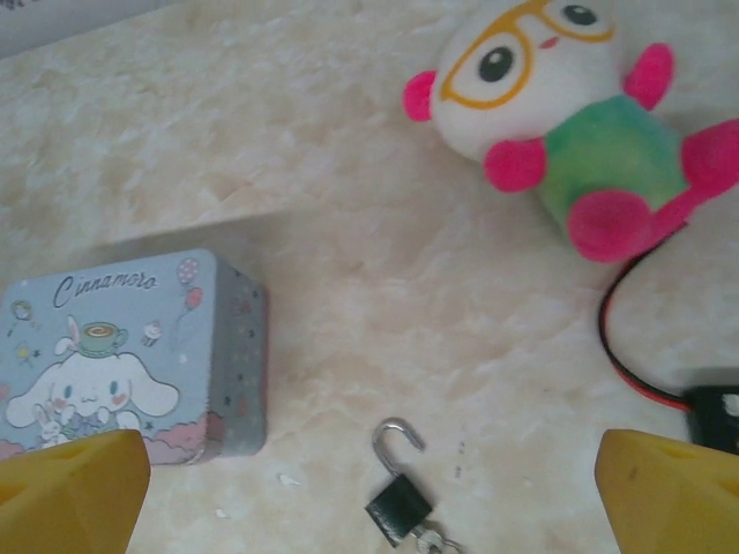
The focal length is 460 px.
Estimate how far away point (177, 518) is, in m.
0.314
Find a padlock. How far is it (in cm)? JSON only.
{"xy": [398, 510], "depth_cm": 26.9}
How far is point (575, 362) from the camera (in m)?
0.278
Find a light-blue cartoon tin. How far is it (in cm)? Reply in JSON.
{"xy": [150, 345], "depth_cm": 27.6}
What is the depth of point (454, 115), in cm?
28.9
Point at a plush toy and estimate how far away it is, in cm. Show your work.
Position in the image: (529, 95)
Endpoints: (467, 22), (694, 209)
Size in the image = sqrt((694 - 467)**2 + (209 - 22)**2) = 294 px
Real size ~ 17.7 cm
Depth = focal length * real size / size in the image = 460 * 17.7 / 294 = 27.7 cm
